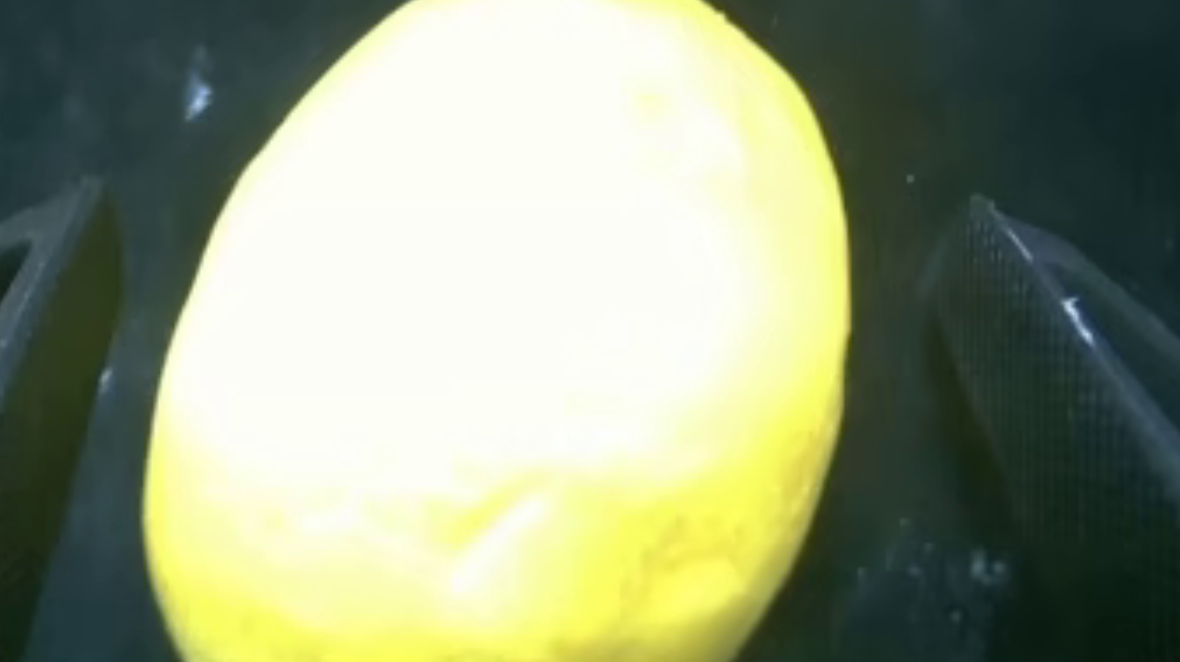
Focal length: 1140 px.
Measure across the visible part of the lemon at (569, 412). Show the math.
Actual size ≈ 5.6 cm
Opposite edges: (198, 272), (817, 507)
Size in the image = √((817 - 198)² + (507 - 272)²) = 662 px
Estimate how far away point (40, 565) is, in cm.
10.5
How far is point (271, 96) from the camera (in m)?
0.143
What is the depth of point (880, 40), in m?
0.140
